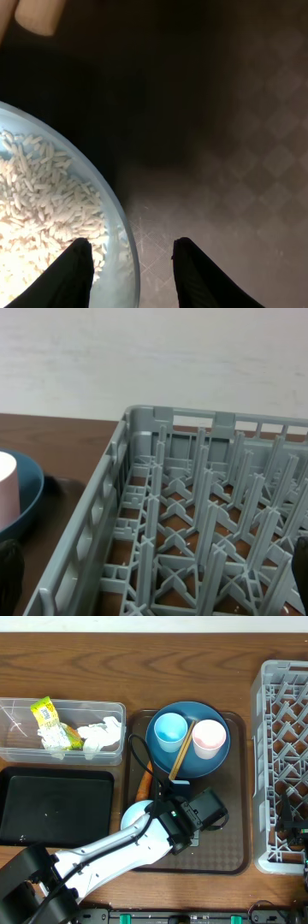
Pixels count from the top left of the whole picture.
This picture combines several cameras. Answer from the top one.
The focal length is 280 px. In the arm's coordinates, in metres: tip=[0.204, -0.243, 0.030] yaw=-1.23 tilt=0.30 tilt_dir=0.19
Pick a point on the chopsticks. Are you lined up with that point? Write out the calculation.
Chopsticks: at (20, 17)
Going straight down, the gripper lands at: (124, 227)
Error right in the picture ≈ -0.021 m
Error up in the picture ≈ 0.066 m
Picture right, in the arm's axes = (cos(yaw), sin(yaw)) = (cos(-1.23), sin(-1.23)) = (0.334, -0.942)
Picture up, in the arm's axes = (-sin(yaw), cos(yaw)) = (0.942, 0.334)
Move = error right × picture right + error up × picture up = -0.021 × (0.334, -0.942) + 0.066 × (0.942, 0.334) = (0.055, 0.042) m
Target = tip + move = (0.204, -0.243) + (0.055, 0.042) = (0.259, -0.201) m
Length of the move = √(0.055² + 0.042²) = 0.069 m
Lined up (within 0.02 m)? 0.069 ≥ 0.02, so no
